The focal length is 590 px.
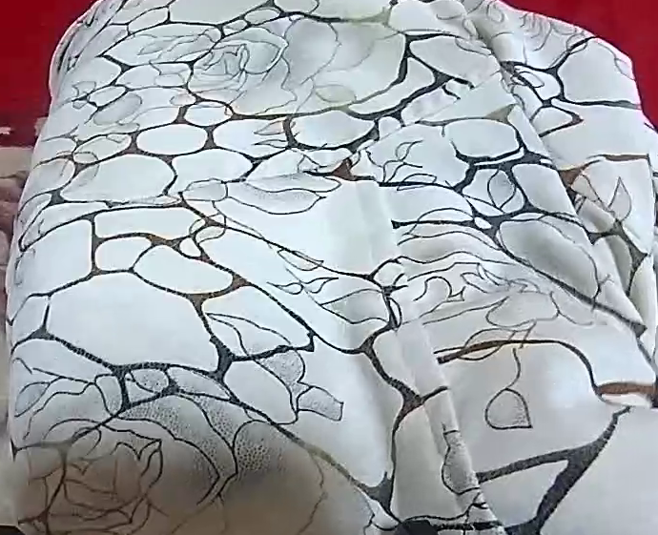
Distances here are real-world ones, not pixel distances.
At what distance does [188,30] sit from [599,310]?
0.576 ft

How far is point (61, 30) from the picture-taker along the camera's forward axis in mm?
398

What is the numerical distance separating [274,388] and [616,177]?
0.134 m

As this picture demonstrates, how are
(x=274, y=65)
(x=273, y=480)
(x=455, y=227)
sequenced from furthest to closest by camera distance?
(x=274, y=65), (x=455, y=227), (x=273, y=480)

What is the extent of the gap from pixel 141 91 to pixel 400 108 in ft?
0.293

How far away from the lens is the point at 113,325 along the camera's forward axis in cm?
12.9

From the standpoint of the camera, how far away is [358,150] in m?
0.180

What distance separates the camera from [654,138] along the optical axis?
19.2 cm

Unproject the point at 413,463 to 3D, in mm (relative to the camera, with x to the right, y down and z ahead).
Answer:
(18, 38, 112)

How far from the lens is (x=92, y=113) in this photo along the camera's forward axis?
0.191 meters

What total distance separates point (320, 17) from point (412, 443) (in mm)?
160

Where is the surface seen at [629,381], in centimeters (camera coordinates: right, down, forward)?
(7.5, 2.4, 12.8)

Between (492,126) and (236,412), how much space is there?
0.416 feet

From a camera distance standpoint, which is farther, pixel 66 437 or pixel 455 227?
pixel 455 227

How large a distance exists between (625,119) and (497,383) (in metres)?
0.126

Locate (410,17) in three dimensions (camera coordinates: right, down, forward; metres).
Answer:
(0.034, -0.095, 0.208)

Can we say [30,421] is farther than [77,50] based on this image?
No

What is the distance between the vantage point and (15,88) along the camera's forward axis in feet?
1.272

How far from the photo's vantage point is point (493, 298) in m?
0.144

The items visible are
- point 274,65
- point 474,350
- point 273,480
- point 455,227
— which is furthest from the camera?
point 274,65

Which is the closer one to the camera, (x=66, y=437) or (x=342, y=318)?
(x=66, y=437)

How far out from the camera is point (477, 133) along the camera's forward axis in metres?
0.183

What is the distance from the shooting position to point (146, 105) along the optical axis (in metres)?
0.189
